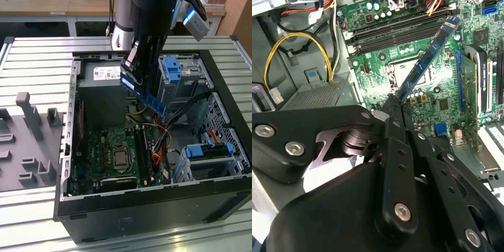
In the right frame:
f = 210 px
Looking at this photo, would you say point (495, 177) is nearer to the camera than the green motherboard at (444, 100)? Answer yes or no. Yes
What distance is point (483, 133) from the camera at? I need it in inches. 14.3 in
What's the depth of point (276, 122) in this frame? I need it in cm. 8.0 cm
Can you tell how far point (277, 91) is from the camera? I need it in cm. 28.1 cm
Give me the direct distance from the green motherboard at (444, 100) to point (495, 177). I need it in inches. 5.6 in
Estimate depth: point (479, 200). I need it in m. 0.093 m
